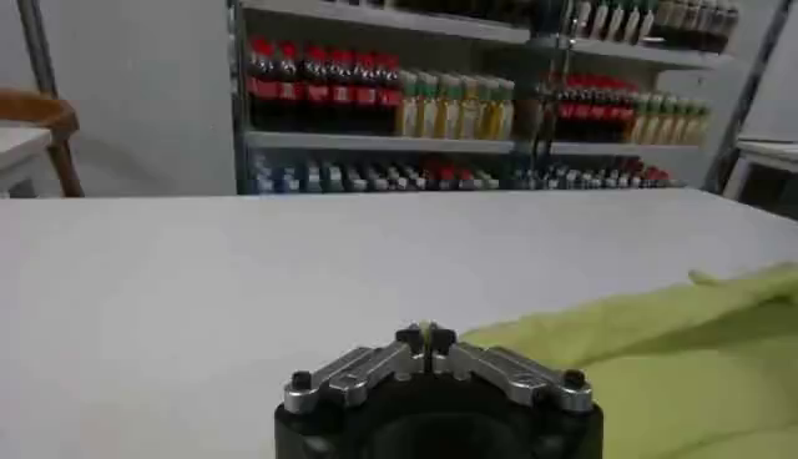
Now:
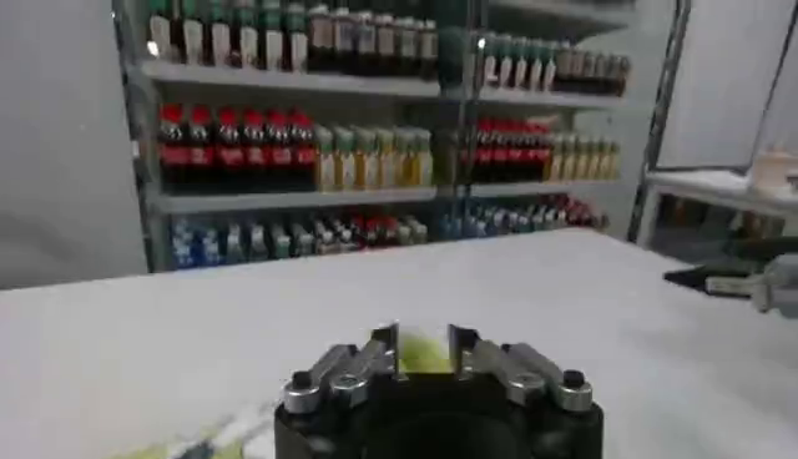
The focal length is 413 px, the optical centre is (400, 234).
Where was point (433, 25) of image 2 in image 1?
out of view
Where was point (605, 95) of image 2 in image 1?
[701, 52]
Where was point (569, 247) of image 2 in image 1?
[687, 204]
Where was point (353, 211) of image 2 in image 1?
[427, 160]
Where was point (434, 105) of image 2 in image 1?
[520, 53]
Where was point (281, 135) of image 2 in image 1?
[367, 75]
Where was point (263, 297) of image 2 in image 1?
[409, 223]
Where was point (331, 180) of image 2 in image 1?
[412, 125]
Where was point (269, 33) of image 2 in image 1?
out of view
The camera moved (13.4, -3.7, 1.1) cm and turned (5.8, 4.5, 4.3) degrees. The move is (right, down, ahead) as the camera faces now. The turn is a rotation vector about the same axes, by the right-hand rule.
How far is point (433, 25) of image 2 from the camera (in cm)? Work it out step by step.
Same point in image 1: out of view, so can't triangulate
Estimated depth ≈ 136.0 cm
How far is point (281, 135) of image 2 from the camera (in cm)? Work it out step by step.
Same point in image 1: (367, 75)
Lens distortion: small
Without the rotation = (367, 75) rotated by (-5.8, -4.5, -4.3) degrees = (326, 124)
Disparity in x = 326 - 281 = 45 px
Pixels from centre = 326 - 400 = -74 px
Depth = (focal length * move right - pixels from centre * move ahead) / disparity = (413 * 13.4 - (-74) * 1.1) / 45 = (5534.2 - (-81.4)) / 45 = 5615.6 / 45 = 124.8 cm
